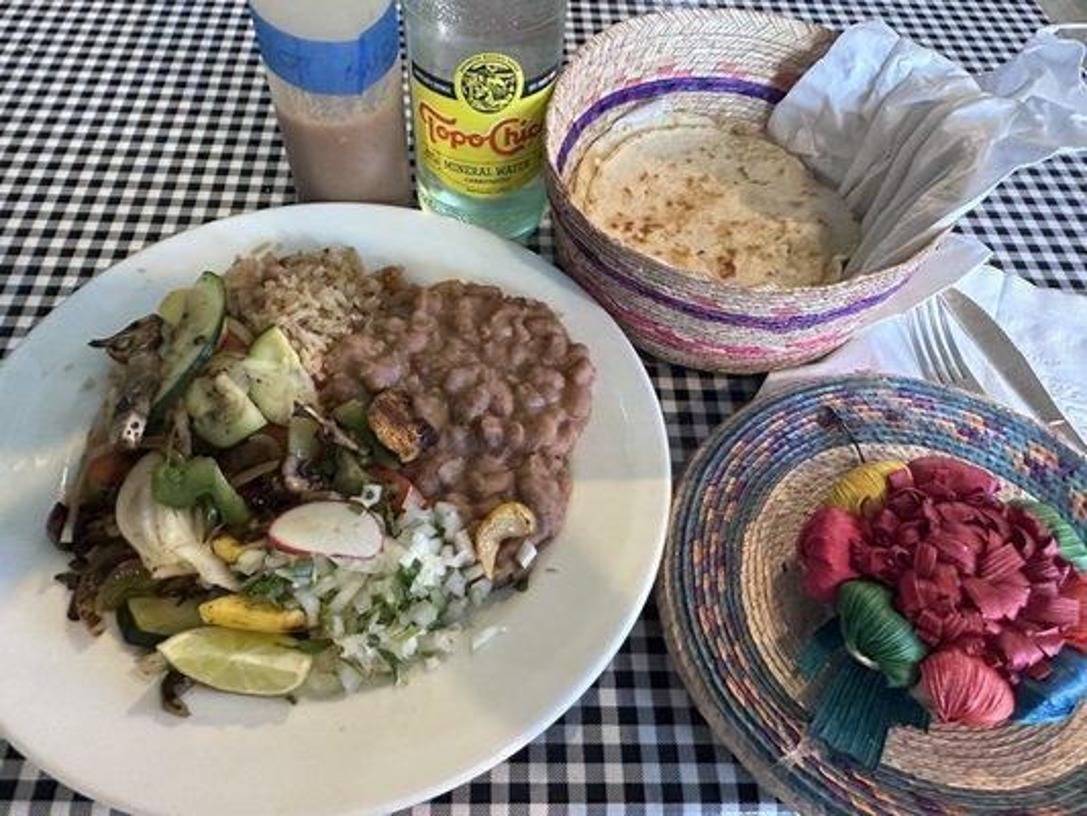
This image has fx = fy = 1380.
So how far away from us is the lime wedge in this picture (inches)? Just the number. 19.9
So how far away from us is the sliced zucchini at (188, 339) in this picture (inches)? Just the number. 22.0
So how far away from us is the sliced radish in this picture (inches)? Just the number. 20.3
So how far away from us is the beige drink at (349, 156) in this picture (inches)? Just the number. 24.9
